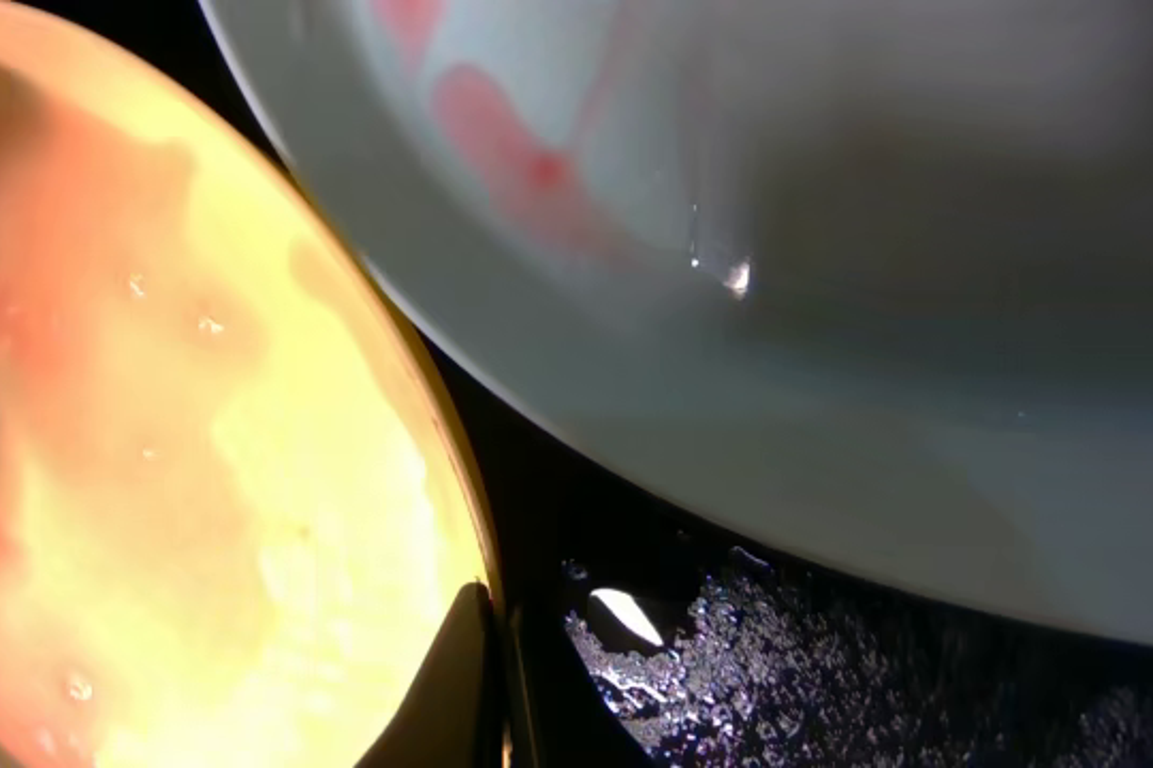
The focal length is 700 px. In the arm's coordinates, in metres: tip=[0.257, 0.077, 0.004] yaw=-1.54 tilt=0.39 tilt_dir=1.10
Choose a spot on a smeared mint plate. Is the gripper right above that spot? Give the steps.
Smeared mint plate: at (831, 276)
Spot straight below the gripper: (518, 575)
Gap right in the picture ≈ 0.040 m
Gap up in the picture ≈ 0.050 m
Picture right, in the arm's axes = (cos(yaw), sin(yaw)) = (cos(-1.54), sin(-1.54)) = (0.031, -1.000)
Picture up, in the arm's axes = (-sin(yaw), cos(yaw)) = (1.000, 0.031)
Move = gap right × picture right + gap up × picture up = 0.040 × (0.031, -1.000) + 0.050 × (1.000, 0.031) = (0.051, -0.038) m
Goal = tip + move = (0.257, 0.077) + (0.051, -0.038) = (0.308, 0.039) m
Distance to move = √(0.051² + (-0.038)²) = 0.064 m
Lined up (within 0.02 m)? 0.064 ≥ 0.02, so no
